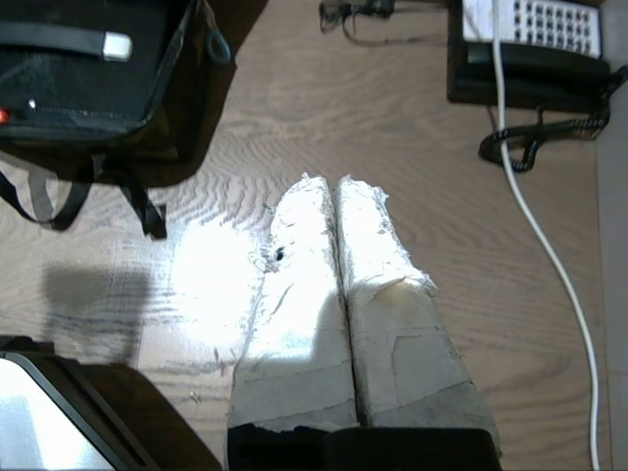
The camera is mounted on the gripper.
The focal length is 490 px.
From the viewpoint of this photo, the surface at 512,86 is 66.7 cm away.
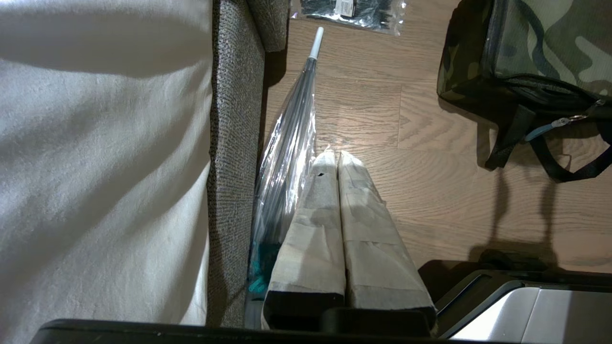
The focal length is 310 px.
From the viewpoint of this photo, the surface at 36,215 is 11.2 cm away.
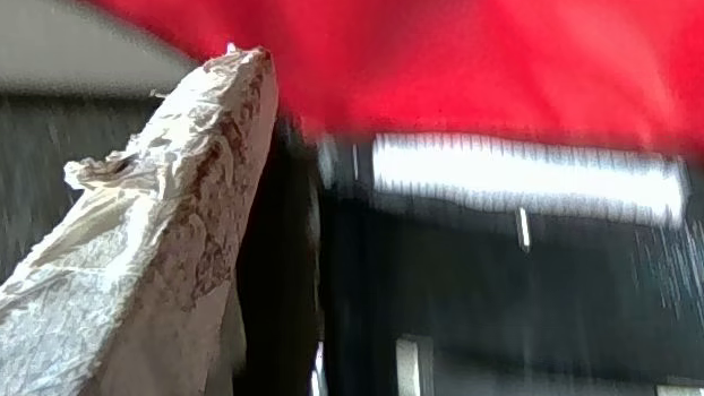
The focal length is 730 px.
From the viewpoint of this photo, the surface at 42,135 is 62.6 cm away.
